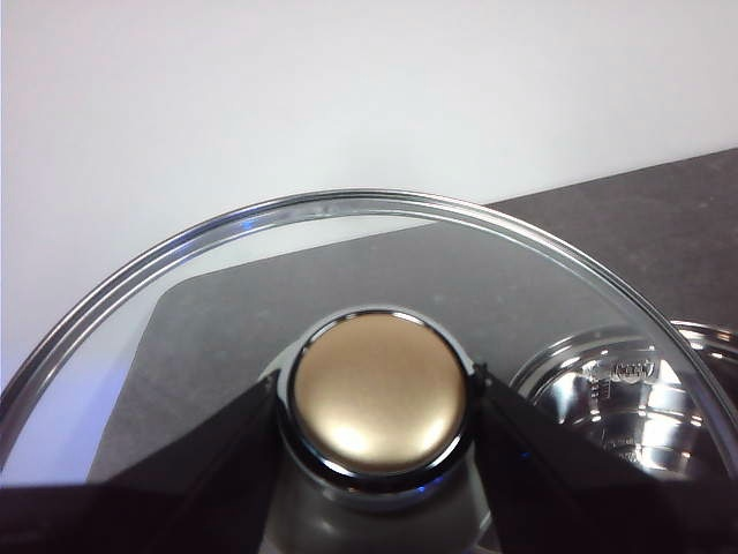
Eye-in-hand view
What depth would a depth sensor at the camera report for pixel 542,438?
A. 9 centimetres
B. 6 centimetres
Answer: A
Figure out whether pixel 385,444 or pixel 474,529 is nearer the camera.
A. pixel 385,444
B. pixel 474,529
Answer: A
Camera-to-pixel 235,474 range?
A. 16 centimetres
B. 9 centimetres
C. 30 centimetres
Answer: B
